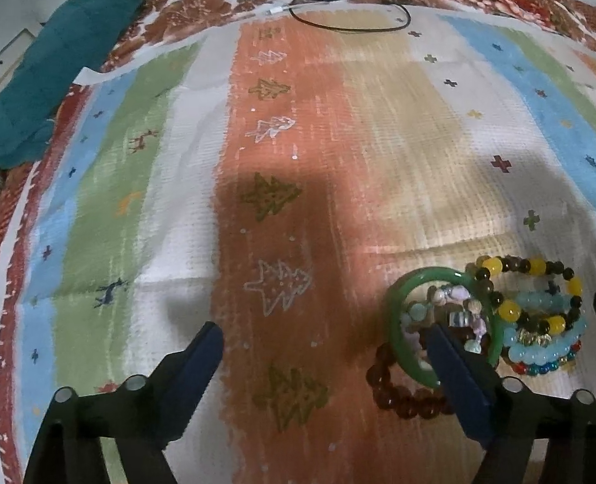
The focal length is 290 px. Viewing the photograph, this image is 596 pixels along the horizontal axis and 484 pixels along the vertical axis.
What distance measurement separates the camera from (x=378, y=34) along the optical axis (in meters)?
0.291

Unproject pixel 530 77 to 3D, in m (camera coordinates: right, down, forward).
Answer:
(0.299, -0.224, 0.239)

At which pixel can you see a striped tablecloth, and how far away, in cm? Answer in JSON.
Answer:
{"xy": [414, 138], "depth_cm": 21.1}

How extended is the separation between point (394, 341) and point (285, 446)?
8.5 cm

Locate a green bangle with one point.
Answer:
(398, 311)

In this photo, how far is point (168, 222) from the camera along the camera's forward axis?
20.5 cm

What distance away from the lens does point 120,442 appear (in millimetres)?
46

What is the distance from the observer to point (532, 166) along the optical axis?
18.2 centimetres

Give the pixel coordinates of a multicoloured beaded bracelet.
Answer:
[550,366]

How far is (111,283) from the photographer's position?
0.632 feet

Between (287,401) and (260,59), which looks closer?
(287,401)

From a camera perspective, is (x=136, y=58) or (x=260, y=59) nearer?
(x=260, y=59)

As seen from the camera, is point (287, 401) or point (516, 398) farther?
point (287, 401)

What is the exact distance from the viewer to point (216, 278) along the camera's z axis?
180 millimetres

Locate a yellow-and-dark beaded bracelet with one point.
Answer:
(531, 297)

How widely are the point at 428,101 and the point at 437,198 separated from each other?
11.3 cm

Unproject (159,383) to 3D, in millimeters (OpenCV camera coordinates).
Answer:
(-40, 39, 68)

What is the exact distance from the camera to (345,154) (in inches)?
8.35

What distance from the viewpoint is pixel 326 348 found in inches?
6.08

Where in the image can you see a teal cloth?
(53,68)

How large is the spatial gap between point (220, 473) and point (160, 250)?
0.156m

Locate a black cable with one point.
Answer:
[349, 21]

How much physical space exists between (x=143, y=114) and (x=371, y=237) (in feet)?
0.975
